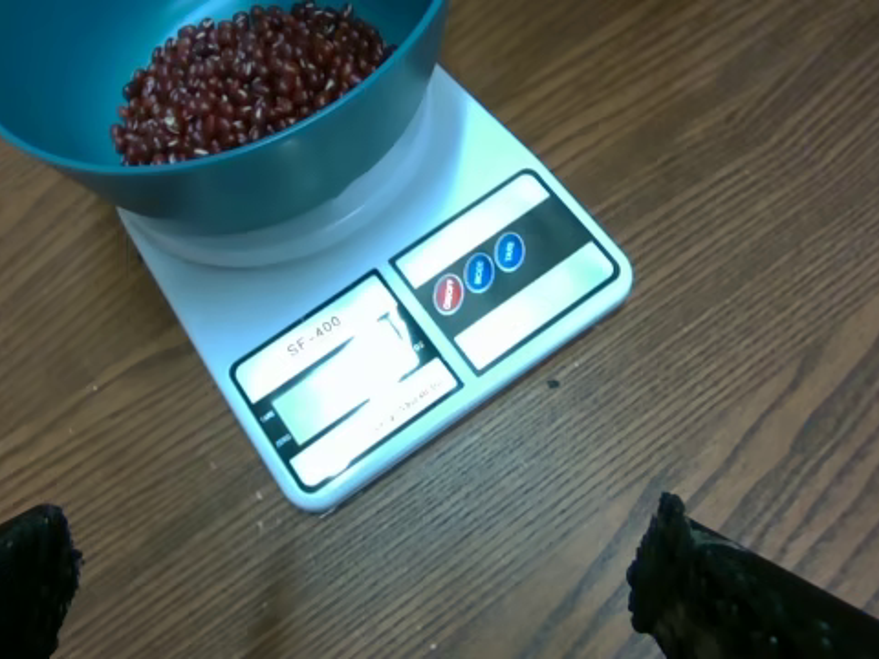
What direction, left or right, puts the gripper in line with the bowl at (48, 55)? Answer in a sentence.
Horizontally, the bowl at (48, 55) is offset from the gripper to the left.
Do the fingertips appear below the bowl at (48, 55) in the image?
Yes.
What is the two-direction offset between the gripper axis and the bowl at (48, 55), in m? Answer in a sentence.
To center the bowl at (48, 55) on the tool axis, the gripper moves 0.121 metres left and 0.068 metres up.
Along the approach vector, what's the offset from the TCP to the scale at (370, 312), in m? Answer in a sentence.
Moving straight along its axis, the tool tip reaches the level of the scale at (370, 312) after 0.133 metres.
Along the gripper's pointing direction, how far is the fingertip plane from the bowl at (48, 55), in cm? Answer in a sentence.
The approach depth from the fingertips to the bowl at (48, 55) is about 17.8 centimetres.
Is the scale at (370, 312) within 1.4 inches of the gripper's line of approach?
Yes.
